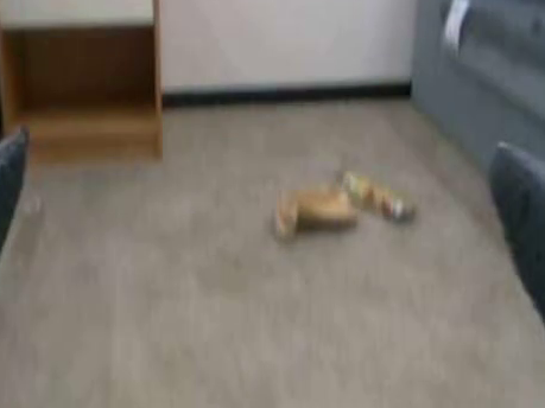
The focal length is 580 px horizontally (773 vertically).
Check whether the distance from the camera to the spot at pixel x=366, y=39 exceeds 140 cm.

yep

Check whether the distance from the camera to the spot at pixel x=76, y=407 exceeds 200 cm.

nope

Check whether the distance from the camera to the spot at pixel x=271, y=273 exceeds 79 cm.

yep

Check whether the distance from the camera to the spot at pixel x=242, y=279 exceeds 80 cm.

yep

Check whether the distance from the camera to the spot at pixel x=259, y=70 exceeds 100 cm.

yep

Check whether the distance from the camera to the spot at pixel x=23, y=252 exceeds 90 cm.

yep

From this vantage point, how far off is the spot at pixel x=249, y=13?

Roughly 178.9 cm from the viewpoint.

